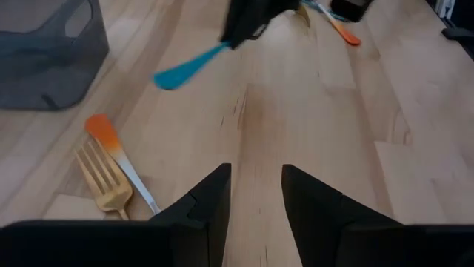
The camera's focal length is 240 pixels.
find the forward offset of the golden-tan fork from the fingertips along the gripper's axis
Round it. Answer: 7 cm
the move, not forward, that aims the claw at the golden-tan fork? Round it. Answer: 11 cm left, 5 cm down
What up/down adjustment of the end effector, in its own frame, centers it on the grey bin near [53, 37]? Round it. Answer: 6 cm up
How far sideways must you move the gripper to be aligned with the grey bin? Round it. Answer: 16 cm left
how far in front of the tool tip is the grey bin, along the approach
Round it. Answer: 11 cm
